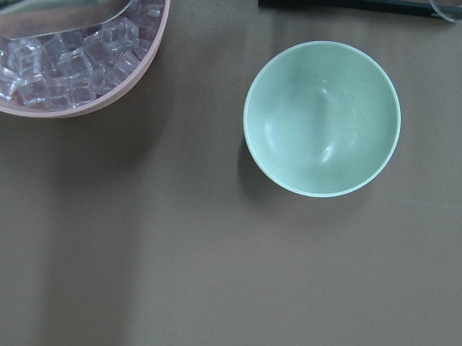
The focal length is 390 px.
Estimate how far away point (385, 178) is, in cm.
39.4
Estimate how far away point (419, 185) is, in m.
0.39
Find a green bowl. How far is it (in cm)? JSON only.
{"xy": [323, 109], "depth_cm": 38.7}
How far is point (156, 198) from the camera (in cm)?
39.4
